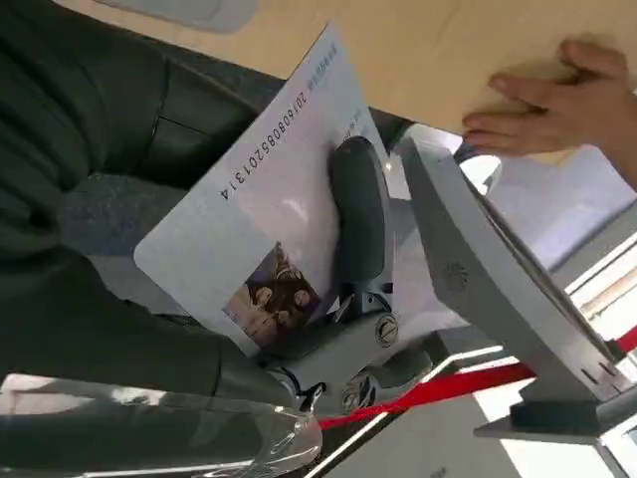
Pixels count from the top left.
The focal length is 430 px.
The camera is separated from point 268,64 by 11.2 in.
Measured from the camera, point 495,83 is 14.8 in away.
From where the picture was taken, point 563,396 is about 38.6 in away.
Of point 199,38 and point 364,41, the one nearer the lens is point 199,38.
